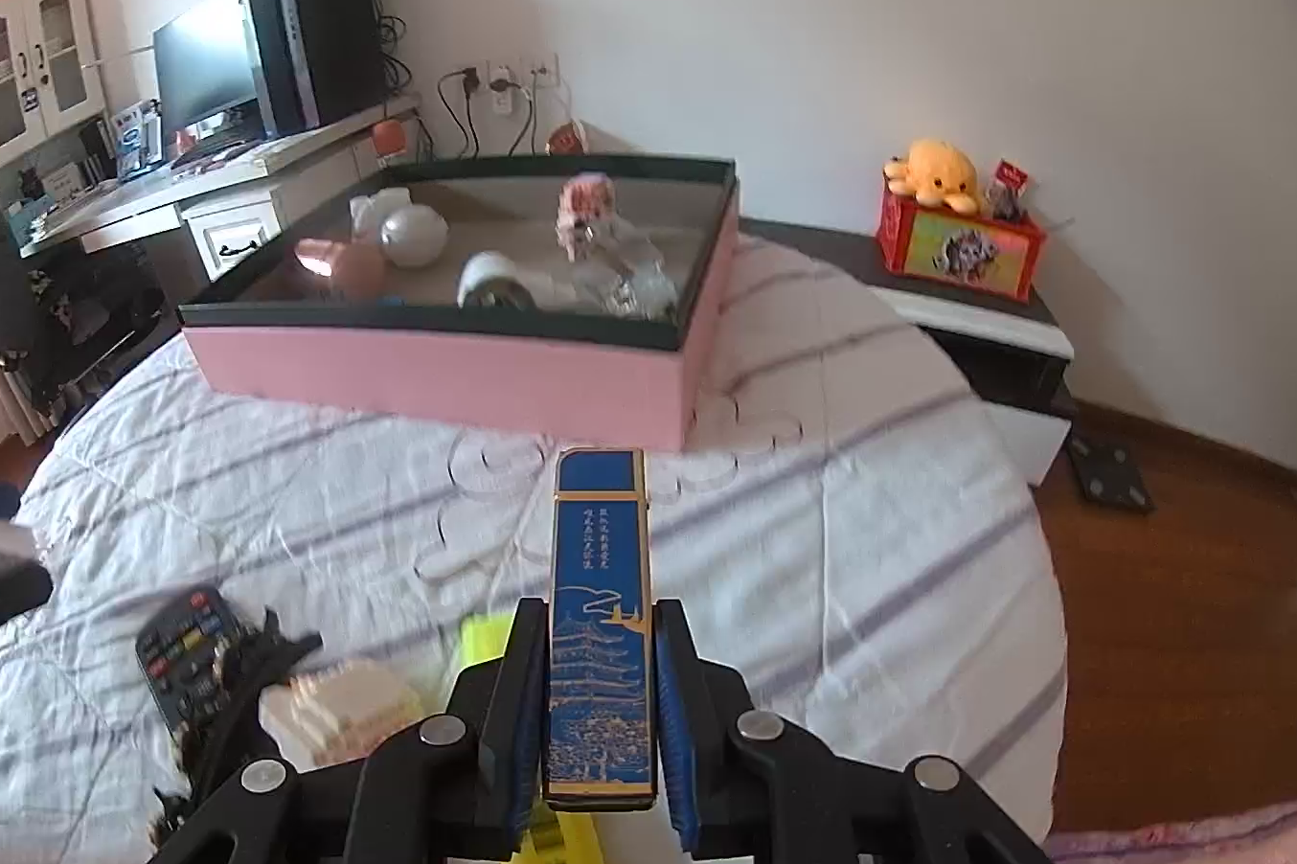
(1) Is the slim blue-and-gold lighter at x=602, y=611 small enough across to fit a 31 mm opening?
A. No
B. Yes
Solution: B. Yes
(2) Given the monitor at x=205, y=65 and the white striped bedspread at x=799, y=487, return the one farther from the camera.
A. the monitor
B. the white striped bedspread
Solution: A. the monitor
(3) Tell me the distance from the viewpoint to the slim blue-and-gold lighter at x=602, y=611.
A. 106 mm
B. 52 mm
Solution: A. 106 mm
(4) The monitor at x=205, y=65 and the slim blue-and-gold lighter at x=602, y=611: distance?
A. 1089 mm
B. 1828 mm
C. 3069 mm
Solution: B. 1828 mm
